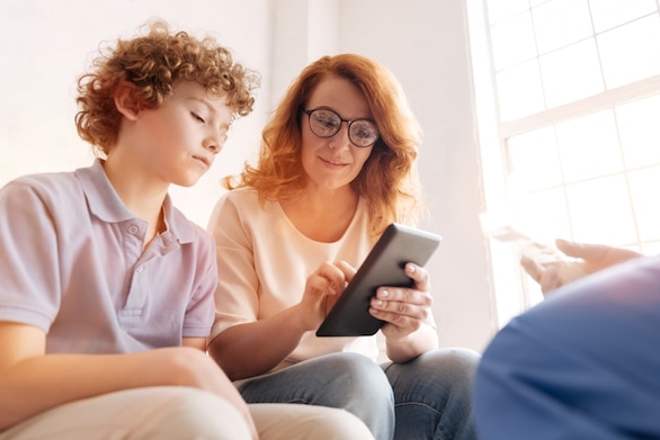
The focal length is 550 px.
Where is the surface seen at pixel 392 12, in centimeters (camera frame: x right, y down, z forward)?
(34, -112, 295)

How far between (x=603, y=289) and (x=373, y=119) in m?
1.04

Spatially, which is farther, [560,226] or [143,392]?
[560,226]

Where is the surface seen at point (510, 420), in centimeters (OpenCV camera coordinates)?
(10, 11, 30)

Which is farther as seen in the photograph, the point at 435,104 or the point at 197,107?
the point at 435,104

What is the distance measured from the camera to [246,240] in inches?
47.9

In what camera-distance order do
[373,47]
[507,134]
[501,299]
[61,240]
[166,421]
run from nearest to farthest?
[166,421], [61,240], [501,299], [507,134], [373,47]

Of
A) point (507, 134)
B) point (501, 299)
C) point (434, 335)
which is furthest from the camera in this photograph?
point (507, 134)

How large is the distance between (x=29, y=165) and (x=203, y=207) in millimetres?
746

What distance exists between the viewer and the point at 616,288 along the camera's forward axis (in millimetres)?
324

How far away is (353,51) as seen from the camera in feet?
10.3

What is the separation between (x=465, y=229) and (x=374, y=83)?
114 centimetres

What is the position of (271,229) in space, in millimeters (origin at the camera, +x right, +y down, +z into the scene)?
(-132, 20, 1250)

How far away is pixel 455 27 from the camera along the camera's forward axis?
261 centimetres

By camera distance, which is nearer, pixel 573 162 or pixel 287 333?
pixel 287 333

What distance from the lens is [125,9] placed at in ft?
7.61

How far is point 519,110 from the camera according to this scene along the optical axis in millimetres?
2594

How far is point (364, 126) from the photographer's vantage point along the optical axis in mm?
1313

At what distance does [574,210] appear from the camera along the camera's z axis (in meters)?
2.32

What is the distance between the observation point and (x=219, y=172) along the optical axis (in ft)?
8.47

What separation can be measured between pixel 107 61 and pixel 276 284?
0.56 metres

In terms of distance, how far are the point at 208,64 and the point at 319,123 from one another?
1.15 ft

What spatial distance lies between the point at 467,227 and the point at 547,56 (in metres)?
0.95
